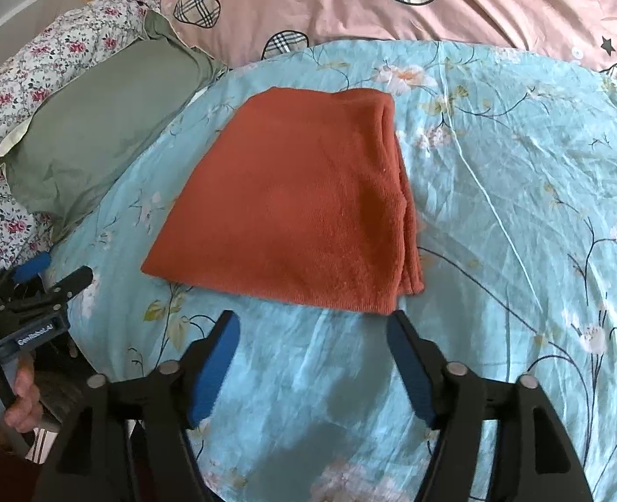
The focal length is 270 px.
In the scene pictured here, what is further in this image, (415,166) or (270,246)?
(415,166)

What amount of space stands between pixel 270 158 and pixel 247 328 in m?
0.16

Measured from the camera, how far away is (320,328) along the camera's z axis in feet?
0.59

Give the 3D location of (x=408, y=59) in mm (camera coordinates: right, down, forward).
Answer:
(177, -338, 363)

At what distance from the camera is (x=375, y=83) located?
0.35 metres

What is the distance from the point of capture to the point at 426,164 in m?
0.25

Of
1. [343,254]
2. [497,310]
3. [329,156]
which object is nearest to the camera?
[497,310]

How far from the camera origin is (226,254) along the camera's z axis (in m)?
0.21

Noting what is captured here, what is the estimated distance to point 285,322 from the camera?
18.8 cm

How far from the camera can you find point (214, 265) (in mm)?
204

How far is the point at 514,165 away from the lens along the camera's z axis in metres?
0.20

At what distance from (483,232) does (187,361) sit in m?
0.20

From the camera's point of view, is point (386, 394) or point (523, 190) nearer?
point (386, 394)

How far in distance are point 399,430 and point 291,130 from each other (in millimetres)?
293

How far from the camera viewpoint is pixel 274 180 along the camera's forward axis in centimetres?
23.3

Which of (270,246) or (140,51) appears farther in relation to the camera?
(140,51)

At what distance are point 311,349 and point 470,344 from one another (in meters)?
0.10

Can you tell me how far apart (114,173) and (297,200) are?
1.628 ft

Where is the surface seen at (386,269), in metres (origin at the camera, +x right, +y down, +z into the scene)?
(0.048, 0.012, 0.159)

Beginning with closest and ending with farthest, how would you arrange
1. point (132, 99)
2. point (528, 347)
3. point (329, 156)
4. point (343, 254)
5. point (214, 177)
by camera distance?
1. point (528, 347)
2. point (343, 254)
3. point (329, 156)
4. point (214, 177)
5. point (132, 99)

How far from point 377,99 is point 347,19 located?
1.087 feet

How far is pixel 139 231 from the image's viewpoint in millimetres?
318

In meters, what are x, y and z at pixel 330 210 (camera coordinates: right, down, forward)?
(0.016, -0.030, 0.200)
